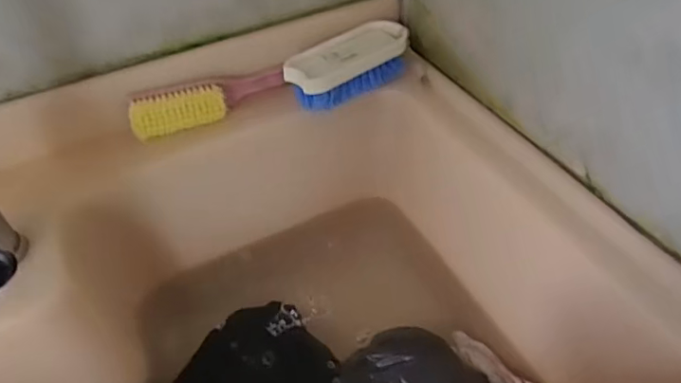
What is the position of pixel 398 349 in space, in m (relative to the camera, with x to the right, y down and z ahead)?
(0.057, 0.155, 0.536)

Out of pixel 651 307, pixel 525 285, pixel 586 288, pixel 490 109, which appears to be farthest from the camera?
pixel 490 109

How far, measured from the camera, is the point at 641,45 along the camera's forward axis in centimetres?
38.0

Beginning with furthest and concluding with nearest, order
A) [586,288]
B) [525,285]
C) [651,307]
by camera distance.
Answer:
[525,285] > [586,288] > [651,307]

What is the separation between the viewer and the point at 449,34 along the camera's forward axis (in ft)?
1.880

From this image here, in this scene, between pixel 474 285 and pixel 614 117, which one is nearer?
pixel 614 117

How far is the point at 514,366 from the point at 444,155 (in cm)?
21.8

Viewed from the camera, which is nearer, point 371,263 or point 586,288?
point 586,288

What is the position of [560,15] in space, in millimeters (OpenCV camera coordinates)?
(173, -139, 433)

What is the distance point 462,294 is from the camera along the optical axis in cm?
59.2

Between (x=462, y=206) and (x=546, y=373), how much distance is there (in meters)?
0.174

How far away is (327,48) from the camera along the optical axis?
1.909 feet

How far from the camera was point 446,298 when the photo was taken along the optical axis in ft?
1.953

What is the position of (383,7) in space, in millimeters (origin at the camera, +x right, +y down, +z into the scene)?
(50, -215, 637)

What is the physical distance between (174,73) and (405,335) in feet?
1.156

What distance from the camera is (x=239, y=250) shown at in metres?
0.595

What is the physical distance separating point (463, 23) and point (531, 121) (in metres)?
0.122

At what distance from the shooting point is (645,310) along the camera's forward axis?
1.323ft

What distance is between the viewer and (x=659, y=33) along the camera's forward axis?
365 mm

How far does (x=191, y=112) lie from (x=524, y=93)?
0.321 m

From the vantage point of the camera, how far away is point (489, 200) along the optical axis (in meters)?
0.522

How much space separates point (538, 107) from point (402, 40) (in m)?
0.177

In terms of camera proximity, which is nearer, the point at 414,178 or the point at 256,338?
the point at 256,338
